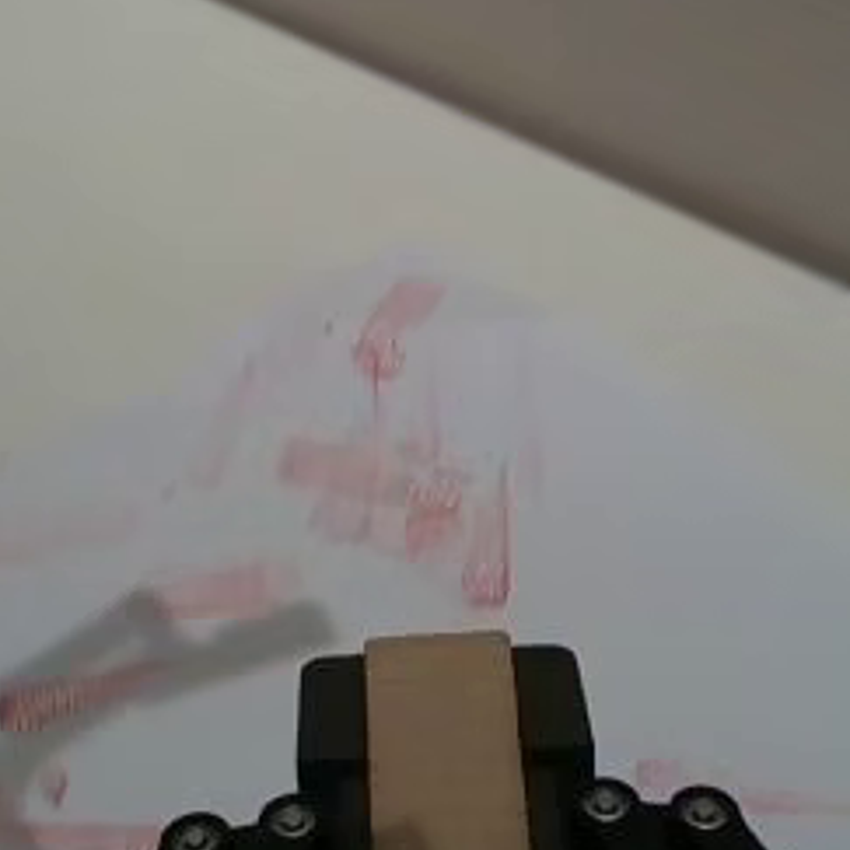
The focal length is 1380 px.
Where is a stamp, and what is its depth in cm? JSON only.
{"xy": [449, 802], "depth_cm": 14.7}
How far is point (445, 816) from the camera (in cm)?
14.6
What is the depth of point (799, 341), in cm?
31.8
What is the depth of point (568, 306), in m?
0.330
